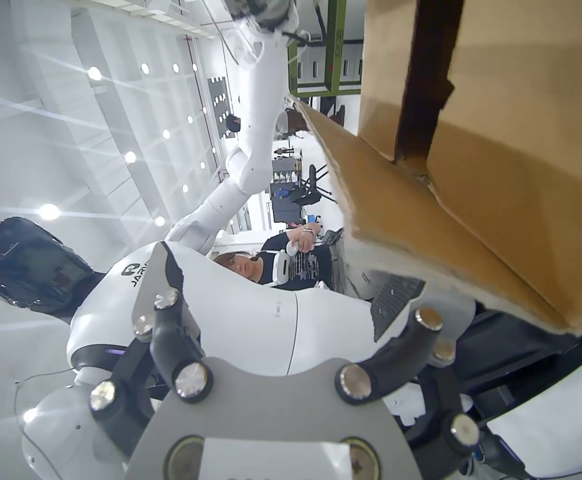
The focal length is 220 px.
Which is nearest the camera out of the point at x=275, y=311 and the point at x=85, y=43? The point at x=275, y=311
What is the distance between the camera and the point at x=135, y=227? 15.1 ft
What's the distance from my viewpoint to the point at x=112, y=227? 13.6 ft
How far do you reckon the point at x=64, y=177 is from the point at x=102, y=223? 3.2 ft
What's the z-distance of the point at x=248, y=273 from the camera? 3.5 ft
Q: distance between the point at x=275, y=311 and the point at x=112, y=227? 16.3 ft
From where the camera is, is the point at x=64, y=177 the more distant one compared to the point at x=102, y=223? No
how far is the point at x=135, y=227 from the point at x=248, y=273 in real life 15.2 ft
